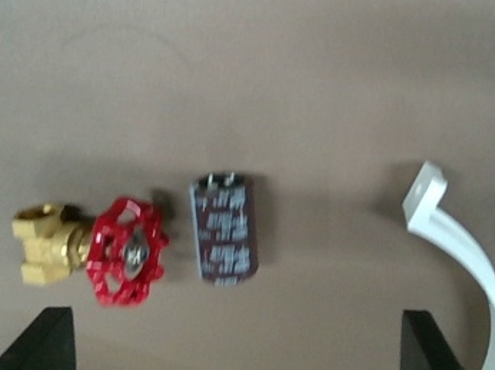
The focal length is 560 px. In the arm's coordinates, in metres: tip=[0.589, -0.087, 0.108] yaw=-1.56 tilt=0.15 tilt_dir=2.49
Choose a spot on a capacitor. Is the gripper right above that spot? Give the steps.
Capacitor: pixel (221, 195)
Spot straight below the gripper: (272, 208)
Offset right in the image ≈ -0.020 m
Offset up in the image ≈ 0.016 m
Image right, in the arm's axes = (cos(yaw), sin(yaw)) = (cos(-1.56), sin(-1.56)) = (0.011, -1.000)
Image up, in the arm's axes = (-sin(yaw), cos(yaw)) = (1.000, 0.011)
Move = offset right · image right + offset up · image up = -0.020 · (0.011, -1.000) + 0.016 · (1.000, 0.011) = (0.016, 0.020) m
Target = tip + move = (0.589, -0.087) + (0.016, 0.020) = (0.605, -0.067) m
Length of the move = √(0.016² + 0.020²) = 0.026 m
Lined up (within 0.02 m)? 0.026 ≥ 0.02, so no
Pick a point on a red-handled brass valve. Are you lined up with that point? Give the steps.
Red-handled brass valve: pixel (129, 239)
Spot straight below the gripper: (272, 208)
Offset right in the image ≈ -0.061 m
Offset up in the image ≈ -0.003 m
Image right, in the arm's axes = (cos(yaw), sin(yaw)) = (cos(-1.56), sin(-1.56)) = (0.011, -1.000)
Image up, in the arm's axes = (-sin(yaw), cos(yaw)) = (1.000, 0.011)
Move = offset right · image right + offset up · image up = -0.061 · (0.011, -1.000) + (-0.003) · (1.000, 0.011) = (-0.004, 0.061) m
Target = tip + move = (0.589, -0.087) + (-0.004, 0.061) = (0.585, -0.026) m
Length of the move = √((-0.004)² + 0.061²) = 0.061 m
Lined up (within 0.02 m)? 0.061 ≥ 0.02, so no
